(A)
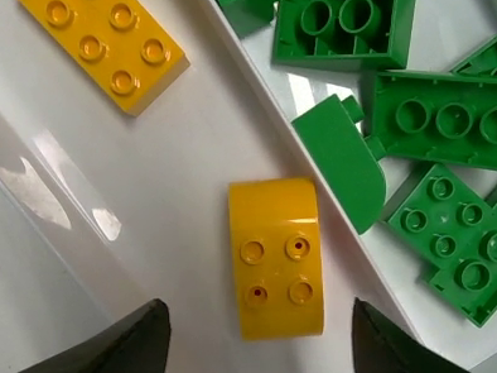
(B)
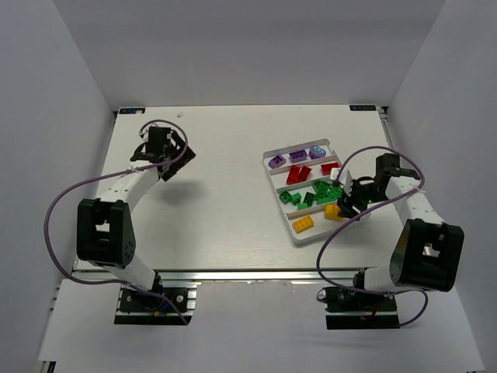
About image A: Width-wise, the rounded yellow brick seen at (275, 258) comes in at 32 mm.
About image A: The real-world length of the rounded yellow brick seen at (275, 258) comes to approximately 59 mm.
